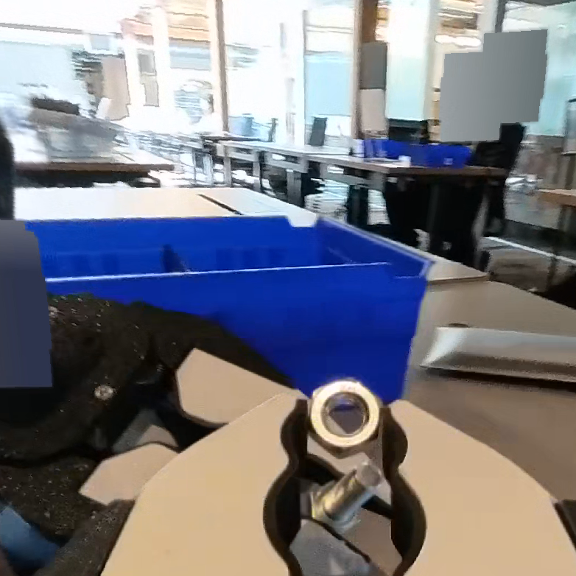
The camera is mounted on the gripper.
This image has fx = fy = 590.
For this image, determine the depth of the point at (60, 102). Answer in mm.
3771
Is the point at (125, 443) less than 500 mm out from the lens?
yes
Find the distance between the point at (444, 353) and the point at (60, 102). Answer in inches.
144.8
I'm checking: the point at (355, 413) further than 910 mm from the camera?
no
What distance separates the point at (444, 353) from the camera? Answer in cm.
48.4
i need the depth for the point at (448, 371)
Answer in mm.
481
